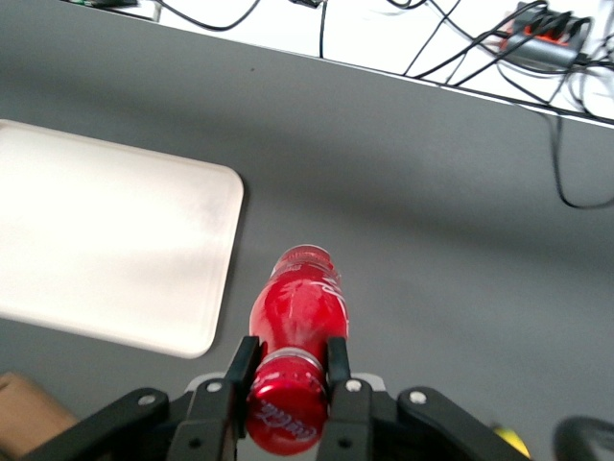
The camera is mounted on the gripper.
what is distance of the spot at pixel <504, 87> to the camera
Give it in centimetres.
Approximately 51.1 centimetres.

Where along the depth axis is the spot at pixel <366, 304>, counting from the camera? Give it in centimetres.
Approximately 51.9 centimetres.

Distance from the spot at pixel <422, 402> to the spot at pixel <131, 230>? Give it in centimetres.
Approximately 50.9 centimetres.

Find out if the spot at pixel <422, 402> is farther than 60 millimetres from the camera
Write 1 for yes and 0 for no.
1

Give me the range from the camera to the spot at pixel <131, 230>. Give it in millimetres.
Approximately 519 millimetres.

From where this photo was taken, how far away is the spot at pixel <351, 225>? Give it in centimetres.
Approximately 51.6 centimetres.

